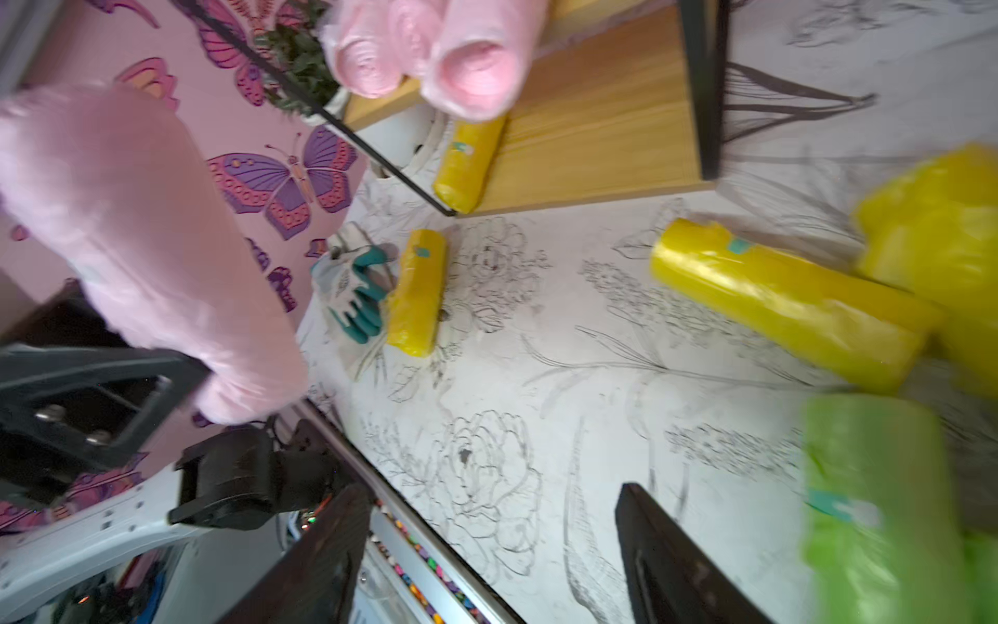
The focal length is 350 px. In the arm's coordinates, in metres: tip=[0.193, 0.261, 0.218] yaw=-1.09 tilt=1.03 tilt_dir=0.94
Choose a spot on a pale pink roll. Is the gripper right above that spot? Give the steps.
Pale pink roll: pixel (105, 183)
Spot straight below the gripper: (664, 487)
Gap right in the image ≈ -0.089 m
Gap up in the image ≈ 0.085 m
Image right, in the arm's axes = (cos(yaw), sin(yaw)) = (cos(-1.09), sin(-1.09)) = (0.462, -0.887)
Image up, in the arm's axes = (-sin(yaw), cos(yaw)) = (0.887, 0.462)
Move = gap right × image right + gap up × image up = -0.089 × (0.462, -0.887) + 0.085 × (0.887, 0.462) = (0.034, 0.118) m
New position = tip + move = (0.193, 0.261) + (0.034, 0.118) = (0.227, 0.379) m
Distance to move = √(0.034² + 0.118²) = 0.123 m
Lined up (within 0.02 m)? 0.123 ≥ 0.02, so no
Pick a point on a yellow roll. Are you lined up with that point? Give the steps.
Yellow roll: pixel (843, 321)
Spot straight below the gripper: (664, 487)
Gap right in the image ≈ 0.111 m
Gap up in the image ≈ 0.077 m
Image right, in the arm's axes = (cos(yaw), sin(yaw)) = (cos(-1.09), sin(-1.09)) = (0.462, -0.887)
Image up, in the arm's axes = (-sin(yaw), cos(yaw)) = (0.887, 0.462)
Move = gap right × image right + gap up × image up = 0.111 × (0.462, -0.887) + 0.077 × (0.887, 0.462) = (0.120, -0.063) m
New position = tip + move = (0.193, 0.261) + (0.120, -0.063) = (0.313, 0.198) m
Distance to move = √(0.120² + (-0.063)²) = 0.136 m
Lined up (within 0.02 m)? 0.136 ≥ 0.02, so no
